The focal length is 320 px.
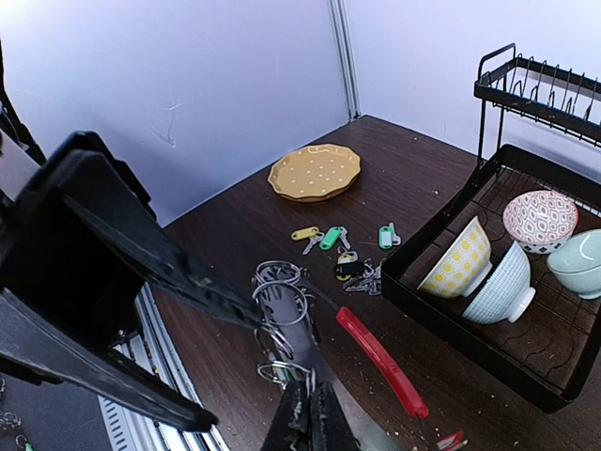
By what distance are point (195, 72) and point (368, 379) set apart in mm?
659

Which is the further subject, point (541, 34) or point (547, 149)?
point (547, 149)

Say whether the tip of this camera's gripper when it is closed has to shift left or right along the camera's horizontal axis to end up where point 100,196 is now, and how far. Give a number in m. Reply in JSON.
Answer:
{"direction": "left", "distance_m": 0.066}

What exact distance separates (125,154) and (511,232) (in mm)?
734

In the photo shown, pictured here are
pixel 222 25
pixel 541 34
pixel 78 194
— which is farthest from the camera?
pixel 222 25

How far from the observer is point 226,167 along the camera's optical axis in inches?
30.44

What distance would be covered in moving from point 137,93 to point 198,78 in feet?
0.46

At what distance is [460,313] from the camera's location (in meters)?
0.38

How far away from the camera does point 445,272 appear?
0.33 metres

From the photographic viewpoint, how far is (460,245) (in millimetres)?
323

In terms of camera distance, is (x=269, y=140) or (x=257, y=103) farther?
(x=269, y=140)

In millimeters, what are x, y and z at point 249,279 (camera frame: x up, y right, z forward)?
(-91, -89, 504)

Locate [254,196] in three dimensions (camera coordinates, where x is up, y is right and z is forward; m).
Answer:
(0.055, -0.107, 0.671)

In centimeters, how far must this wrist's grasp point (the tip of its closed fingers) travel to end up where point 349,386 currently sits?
29.5

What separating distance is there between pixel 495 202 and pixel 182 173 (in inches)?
26.18

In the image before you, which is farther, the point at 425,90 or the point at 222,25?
the point at 425,90

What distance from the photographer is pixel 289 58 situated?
0.72 m

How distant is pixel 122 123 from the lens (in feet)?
1.88

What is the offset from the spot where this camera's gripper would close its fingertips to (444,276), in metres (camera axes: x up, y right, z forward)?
(-0.005, 0.155, 0.239)

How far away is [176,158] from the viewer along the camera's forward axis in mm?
683

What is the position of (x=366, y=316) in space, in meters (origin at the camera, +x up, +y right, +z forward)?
(-0.126, 0.084, 0.414)

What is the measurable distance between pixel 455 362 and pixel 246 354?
273mm

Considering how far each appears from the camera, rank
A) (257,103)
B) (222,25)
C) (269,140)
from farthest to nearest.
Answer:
(269,140), (257,103), (222,25)

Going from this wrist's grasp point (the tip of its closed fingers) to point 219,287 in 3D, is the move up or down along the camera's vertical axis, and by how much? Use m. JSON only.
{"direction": "up", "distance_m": 0.036}

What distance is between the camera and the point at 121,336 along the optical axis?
1.470ft

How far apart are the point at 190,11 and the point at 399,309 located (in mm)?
680

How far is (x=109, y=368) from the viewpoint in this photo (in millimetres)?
67
